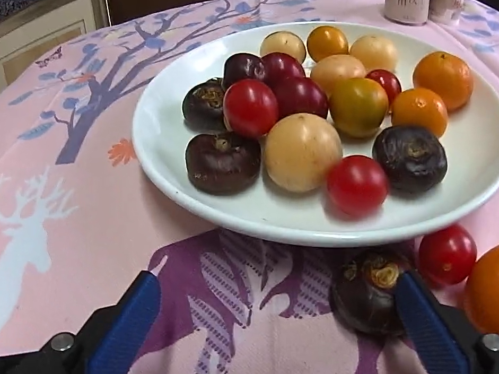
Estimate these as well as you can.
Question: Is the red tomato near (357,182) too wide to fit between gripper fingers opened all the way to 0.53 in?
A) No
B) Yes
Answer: B)

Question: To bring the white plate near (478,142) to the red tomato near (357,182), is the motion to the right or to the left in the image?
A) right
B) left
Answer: B)

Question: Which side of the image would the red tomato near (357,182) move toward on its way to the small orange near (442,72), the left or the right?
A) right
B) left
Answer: A)

